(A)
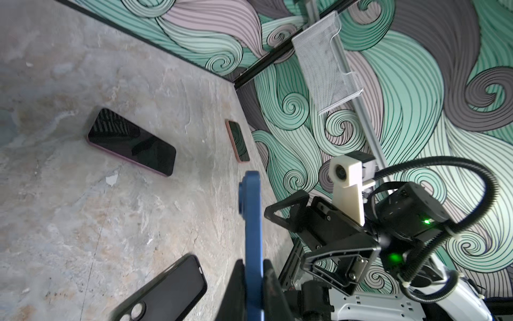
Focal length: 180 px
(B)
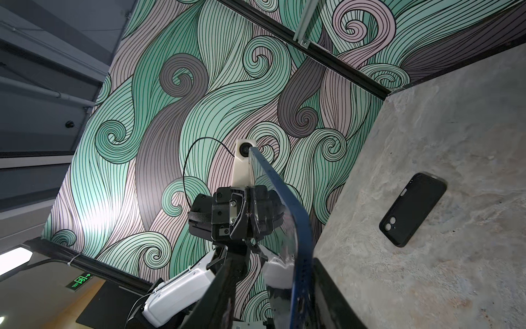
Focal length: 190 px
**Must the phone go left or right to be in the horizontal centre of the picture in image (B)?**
Left

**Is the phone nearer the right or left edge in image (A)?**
Left

